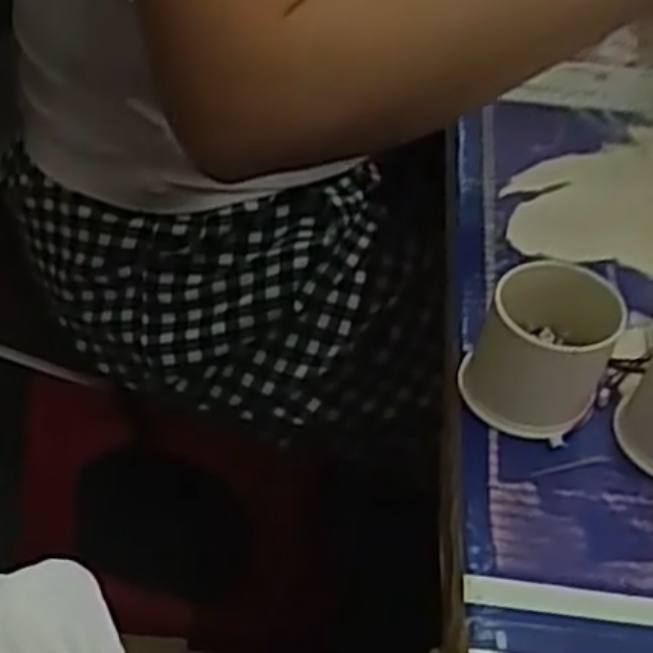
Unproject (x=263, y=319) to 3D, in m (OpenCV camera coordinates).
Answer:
(-0.043, -0.003, 0.655)

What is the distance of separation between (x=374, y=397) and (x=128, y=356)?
173 mm

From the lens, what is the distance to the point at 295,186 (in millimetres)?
674

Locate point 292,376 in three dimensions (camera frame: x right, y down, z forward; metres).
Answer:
(-0.024, 0.035, 0.678)

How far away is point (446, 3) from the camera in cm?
48.8

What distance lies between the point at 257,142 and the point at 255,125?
0.019 meters

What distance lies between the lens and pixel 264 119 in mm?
516

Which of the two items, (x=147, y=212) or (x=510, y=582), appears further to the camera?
(x=147, y=212)

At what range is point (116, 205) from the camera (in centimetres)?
65.1

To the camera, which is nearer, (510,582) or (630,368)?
(510,582)

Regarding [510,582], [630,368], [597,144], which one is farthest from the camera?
[597,144]

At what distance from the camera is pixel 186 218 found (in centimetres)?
65.3

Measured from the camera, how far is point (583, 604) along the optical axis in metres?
0.365

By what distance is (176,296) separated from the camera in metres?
0.658

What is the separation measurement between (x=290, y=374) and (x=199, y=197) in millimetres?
132

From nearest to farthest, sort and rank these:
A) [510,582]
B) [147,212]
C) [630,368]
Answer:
[510,582]
[630,368]
[147,212]

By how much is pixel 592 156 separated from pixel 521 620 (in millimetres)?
303

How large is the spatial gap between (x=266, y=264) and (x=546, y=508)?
0.313 meters

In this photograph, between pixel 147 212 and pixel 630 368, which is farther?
pixel 147 212

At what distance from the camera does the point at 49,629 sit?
27.0 cm

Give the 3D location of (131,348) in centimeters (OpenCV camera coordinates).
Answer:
(-13.3, 1.5, 66.1)

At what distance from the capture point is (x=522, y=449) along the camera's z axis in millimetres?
415

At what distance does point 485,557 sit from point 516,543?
0.014 metres
